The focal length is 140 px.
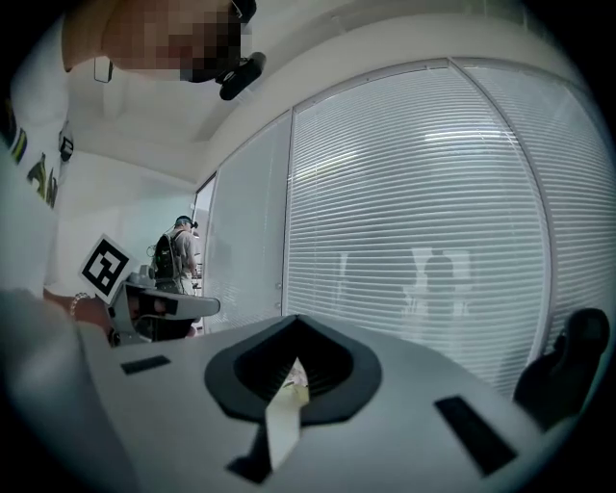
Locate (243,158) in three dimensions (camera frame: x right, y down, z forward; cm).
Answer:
(-56.1, -76.9, 113.0)

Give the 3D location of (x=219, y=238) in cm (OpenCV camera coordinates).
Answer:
(-75.1, -5.4, 116.2)

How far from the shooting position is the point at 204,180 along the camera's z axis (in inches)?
66.77

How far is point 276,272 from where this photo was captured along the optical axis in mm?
733

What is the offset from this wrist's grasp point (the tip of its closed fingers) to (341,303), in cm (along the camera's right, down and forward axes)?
(14.3, 17.6, 42.3)

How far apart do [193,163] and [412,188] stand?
2970 mm

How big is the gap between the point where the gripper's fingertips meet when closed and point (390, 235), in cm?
47.1

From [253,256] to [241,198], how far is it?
490mm

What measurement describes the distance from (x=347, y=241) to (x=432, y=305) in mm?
371

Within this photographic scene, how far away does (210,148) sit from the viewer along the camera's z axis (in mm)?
1908

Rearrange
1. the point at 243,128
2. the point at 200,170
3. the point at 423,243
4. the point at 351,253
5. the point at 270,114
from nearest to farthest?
the point at 423,243 → the point at 351,253 → the point at 270,114 → the point at 243,128 → the point at 200,170

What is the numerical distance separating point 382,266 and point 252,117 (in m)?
1.77

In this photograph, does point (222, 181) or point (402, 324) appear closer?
point (402, 324)

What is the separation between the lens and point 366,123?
1.771 ft

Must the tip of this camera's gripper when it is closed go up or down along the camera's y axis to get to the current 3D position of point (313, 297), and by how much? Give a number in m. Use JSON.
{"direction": "down", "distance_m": 0.172}

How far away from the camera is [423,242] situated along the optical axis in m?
0.40

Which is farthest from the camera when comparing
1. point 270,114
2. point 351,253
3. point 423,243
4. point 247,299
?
point 270,114

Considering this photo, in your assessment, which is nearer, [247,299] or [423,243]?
[423,243]

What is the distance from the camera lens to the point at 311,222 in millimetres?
652

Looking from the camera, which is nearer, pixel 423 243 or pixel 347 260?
pixel 423 243

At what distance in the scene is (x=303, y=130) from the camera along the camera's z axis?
75.7cm

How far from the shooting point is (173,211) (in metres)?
1.73

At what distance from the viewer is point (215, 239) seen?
1.22 meters

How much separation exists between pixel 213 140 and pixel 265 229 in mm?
2481

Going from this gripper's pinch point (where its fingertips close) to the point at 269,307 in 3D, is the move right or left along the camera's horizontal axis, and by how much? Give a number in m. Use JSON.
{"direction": "left", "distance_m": 0.186}

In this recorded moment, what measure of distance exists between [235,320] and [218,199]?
112.3cm

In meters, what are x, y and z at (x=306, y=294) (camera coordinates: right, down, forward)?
(0.003, 0.219, 0.622)
